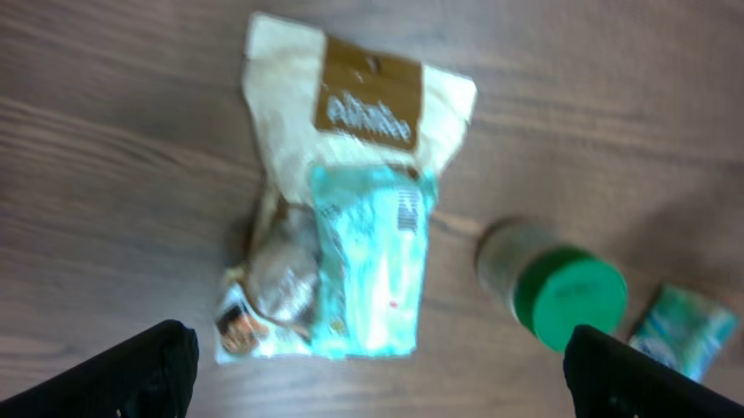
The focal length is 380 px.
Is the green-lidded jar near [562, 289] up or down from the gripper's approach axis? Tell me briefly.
Move the gripper down.

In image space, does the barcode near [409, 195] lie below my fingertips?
No.

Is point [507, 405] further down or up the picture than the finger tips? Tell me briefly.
In the picture, point [507, 405] appears further down.

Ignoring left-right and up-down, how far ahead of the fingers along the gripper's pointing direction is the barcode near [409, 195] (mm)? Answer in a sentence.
Along the gripper's pointing direction, the barcode near [409, 195] lies ahead of the fingertips by 136 mm.

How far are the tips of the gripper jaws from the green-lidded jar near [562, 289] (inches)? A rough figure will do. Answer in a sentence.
The straight-line distance between the gripper tips and the green-lidded jar near [562, 289] is 7 in.

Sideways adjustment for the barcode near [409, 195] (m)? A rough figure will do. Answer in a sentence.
To line the gripper up with the barcode near [409, 195], it needs to move 0.02 m right.

